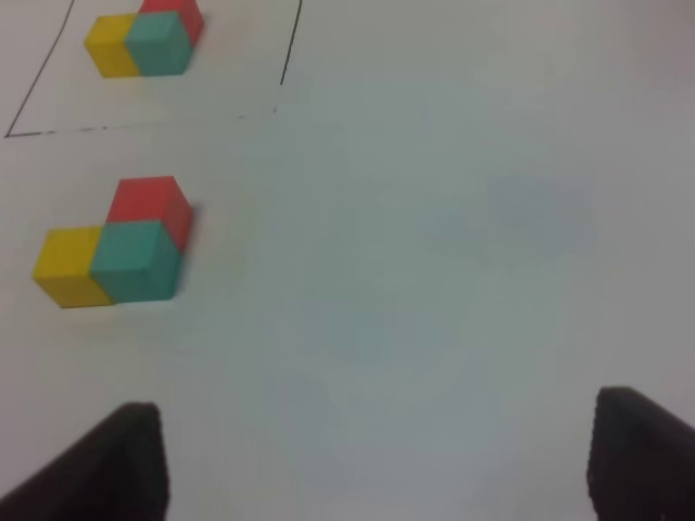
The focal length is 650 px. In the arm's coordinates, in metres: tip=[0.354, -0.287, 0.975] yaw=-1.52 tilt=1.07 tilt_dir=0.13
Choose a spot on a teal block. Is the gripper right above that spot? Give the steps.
Teal block: pixel (136, 263)
Going straight down, the gripper lands: below the picture
Gap right in the picture ≈ -0.162 m
Gap up in the picture ≈ 0.207 m
Picture right, in the arm's axes = (cos(yaw), sin(yaw)) = (cos(-1.52), sin(-1.52)) = (0.051, -0.999)
Picture up, in the arm's axes = (-sin(yaw), cos(yaw)) = (0.999, 0.051)
Move = gap right × picture right + gap up × picture up = -0.162 × (0.051, -0.999) + 0.207 × (0.999, 0.051) = (0.199, 0.172) m
Goal = tip + move = (0.354, -0.287) + (0.199, 0.172) = (0.553, -0.115) m
Distance to move = √(0.199² + 0.172²) = 0.263 m
Lined up (within 0.02 m)? 0.263 ≥ 0.02, so no
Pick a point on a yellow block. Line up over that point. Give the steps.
Yellow block: pixel (61, 271)
Going straight down, the gripper lands: below the picture
Gap right in the picture ≈ -0.209 m
Gap up in the picture ≈ 0.206 m
Picture right, in the arm's axes = (cos(yaw), sin(yaw)) = (cos(-1.52), sin(-1.52)) = (0.051, -0.999)
Picture up, in the arm's axes = (-sin(yaw), cos(yaw)) = (0.999, 0.051)
Move = gap right × picture right + gap up × picture up = -0.209 × (0.051, -0.999) + 0.206 × (0.999, 0.051) = (0.195, 0.219) m
Goal = tip + move = (0.354, -0.287) + (0.195, 0.219) = (0.549, -0.068) m
Distance to move = √(0.195² + 0.219²) = 0.293 m
Lined up to begin with (within 0.02 m)? 0.293 ≥ 0.02, so no
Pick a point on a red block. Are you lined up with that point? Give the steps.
Red block: pixel (148, 198)
Going straight down, the gripper lands: below the picture
Gap right in the picture ≈ -0.163 m
Gap up in the picture ≈ 0.262 m
Picture right, in the arm's axes = (cos(yaw), sin(yaw)) = (cos(-1.52), sin(-1.52)) = (0.051, -0.999)
Picture up, in the arm's axes = (-sin(yaw), cos(yaw)) = (0.999, 0.051)
Move = gap right × picture right + gap up × picture up = -0.163 × (0.051, -0.999) + 0.262 × (0.999, 0.051) = (0.253, 0.176) m
Goal = tip + move = (0.354, -0.287) + (0.253, 0.176) = (0.607, -0.111) m
Distance to move = √(0.253² + 0.176²) = 0.308 m
Lined up (within 0.02 m)? 0.308 ≥ 0.02, so no
